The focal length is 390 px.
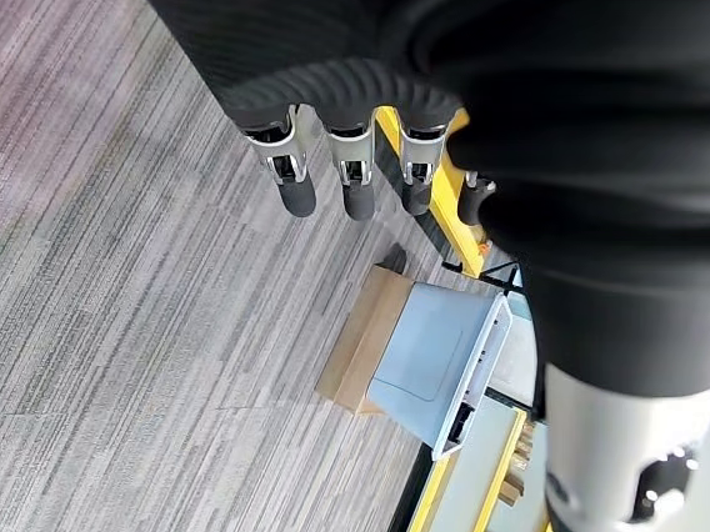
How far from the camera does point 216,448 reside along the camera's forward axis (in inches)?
31.67

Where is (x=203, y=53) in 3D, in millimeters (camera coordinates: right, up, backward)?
(-32, 45, -89)

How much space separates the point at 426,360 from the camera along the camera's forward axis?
35.60 inches

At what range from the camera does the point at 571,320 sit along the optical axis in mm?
61

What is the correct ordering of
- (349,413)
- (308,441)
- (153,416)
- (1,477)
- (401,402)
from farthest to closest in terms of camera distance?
(349,413), (308,441), (401,402), (153,416), (1,477)

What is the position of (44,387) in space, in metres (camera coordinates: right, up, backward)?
(-0.424, -0.168, -0.556)

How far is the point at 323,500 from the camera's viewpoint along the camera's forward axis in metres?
1.189

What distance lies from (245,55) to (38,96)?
0.528 metres

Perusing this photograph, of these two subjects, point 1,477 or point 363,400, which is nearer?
point 1,477

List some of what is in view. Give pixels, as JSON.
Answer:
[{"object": "white box", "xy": [441, 371]}]

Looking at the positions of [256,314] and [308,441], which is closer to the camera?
[256,314]

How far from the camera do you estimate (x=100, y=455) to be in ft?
2.070

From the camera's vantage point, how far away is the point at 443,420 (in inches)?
32.30

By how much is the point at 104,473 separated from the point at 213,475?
0.749ft

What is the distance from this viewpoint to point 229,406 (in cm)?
80.4

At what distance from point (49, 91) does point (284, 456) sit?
2.827 feet

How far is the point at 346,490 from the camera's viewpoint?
129.5cm

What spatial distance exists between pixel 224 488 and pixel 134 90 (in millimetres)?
773
